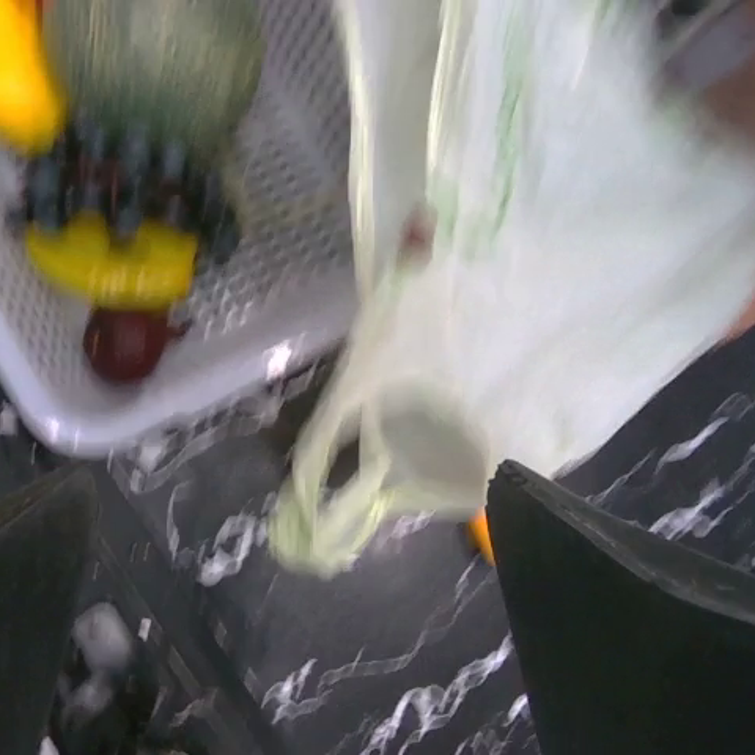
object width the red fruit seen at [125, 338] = 4 centimetres
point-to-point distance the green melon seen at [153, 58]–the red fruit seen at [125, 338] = 14 centimetres
